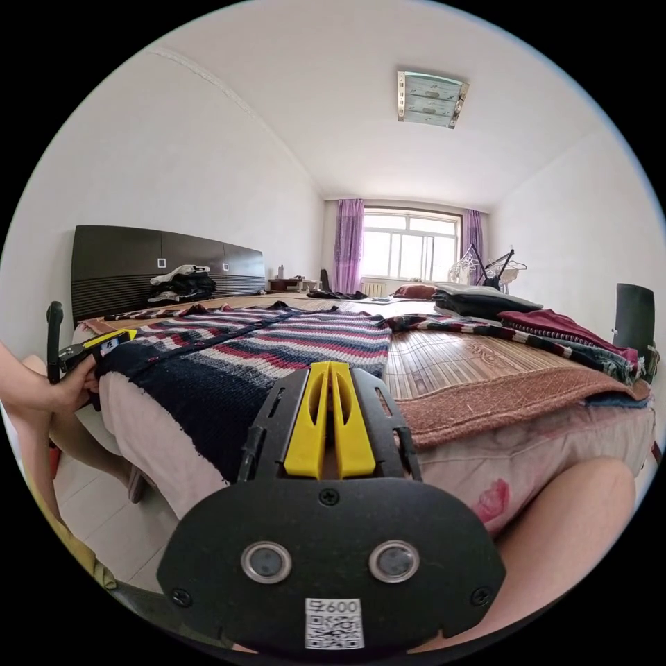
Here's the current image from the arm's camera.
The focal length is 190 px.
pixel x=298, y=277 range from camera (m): 2.96
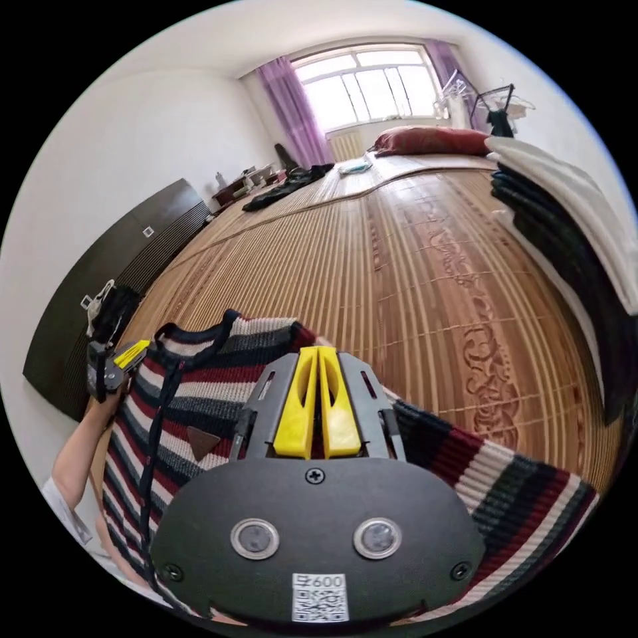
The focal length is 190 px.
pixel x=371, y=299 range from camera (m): 0.22
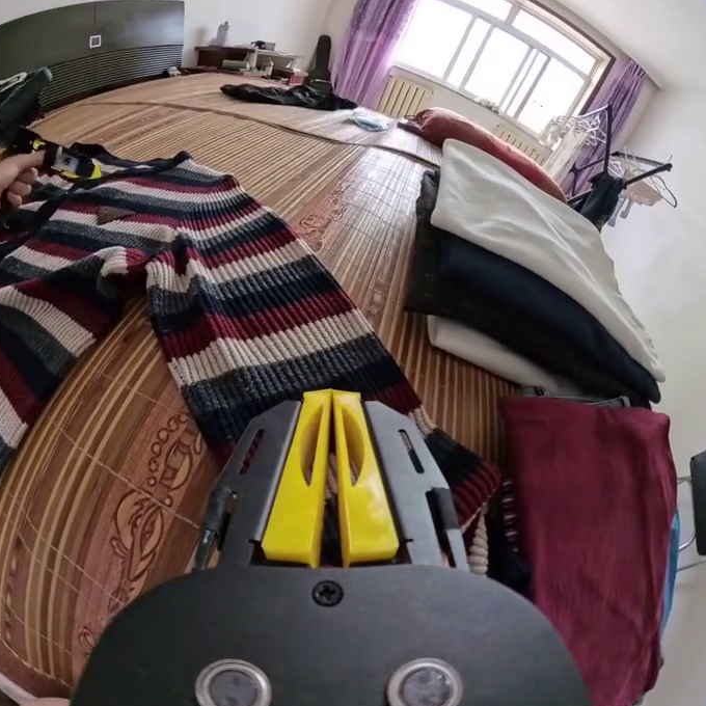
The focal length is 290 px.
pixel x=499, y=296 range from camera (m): 0.28
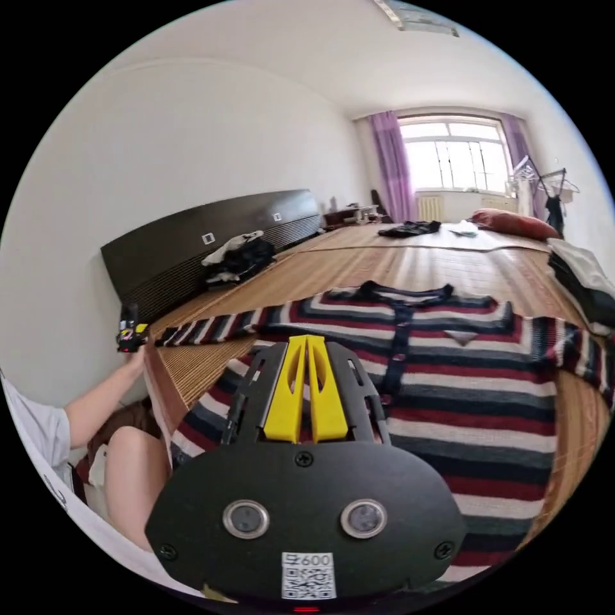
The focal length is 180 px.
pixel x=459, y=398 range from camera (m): 0.20
